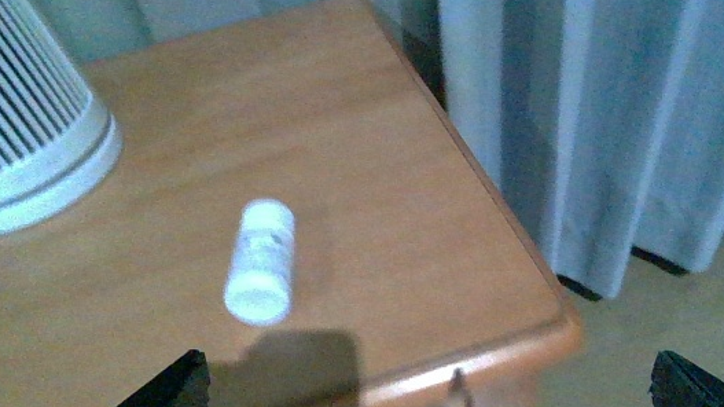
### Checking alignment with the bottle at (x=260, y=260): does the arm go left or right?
left

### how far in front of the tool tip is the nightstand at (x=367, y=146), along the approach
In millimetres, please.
~269 mm

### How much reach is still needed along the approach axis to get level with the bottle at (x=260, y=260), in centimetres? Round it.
~14 cm

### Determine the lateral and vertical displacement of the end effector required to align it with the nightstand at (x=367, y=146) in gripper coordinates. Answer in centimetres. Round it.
left: 2 cm, then down: 5 cm

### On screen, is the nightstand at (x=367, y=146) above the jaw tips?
yes

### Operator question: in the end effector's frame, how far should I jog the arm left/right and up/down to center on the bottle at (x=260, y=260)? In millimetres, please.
left: 66 mm, then down: 63 mm

